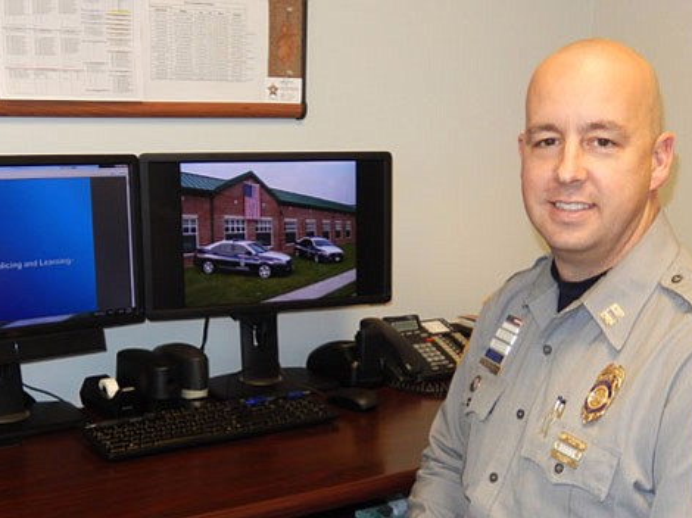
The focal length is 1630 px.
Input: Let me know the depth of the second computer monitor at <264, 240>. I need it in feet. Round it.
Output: roughly 9 feet
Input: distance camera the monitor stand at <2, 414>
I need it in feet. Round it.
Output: roughly 9 feet
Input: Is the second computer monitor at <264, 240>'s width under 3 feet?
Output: yes
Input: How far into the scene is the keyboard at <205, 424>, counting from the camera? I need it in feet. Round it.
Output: roughly 9 feet
